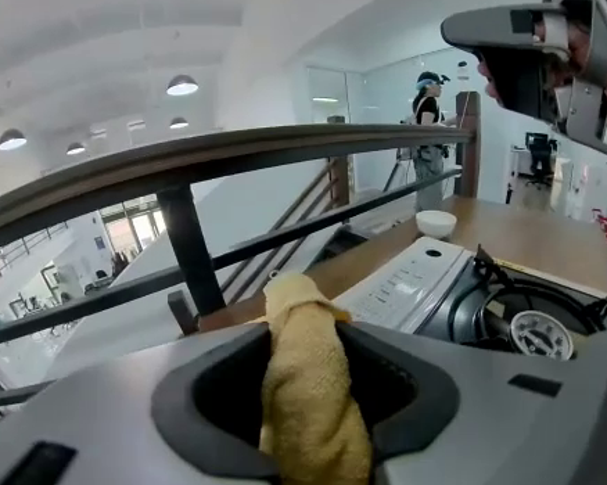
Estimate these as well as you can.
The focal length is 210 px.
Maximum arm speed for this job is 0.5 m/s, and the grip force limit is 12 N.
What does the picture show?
A gripper holds a yellow cloth near a portable stove and a white bowl on a wooden surface, with a railing and a person behind.
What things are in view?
Yellow cloth, stove, white bowl, railing, person, ceiling lamps, office chair, gripper.
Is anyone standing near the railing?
Yes, a person is standing by the railing.
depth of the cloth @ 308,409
6.9 cm.
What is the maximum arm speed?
The maximum arm speed is 0.5 m/s.
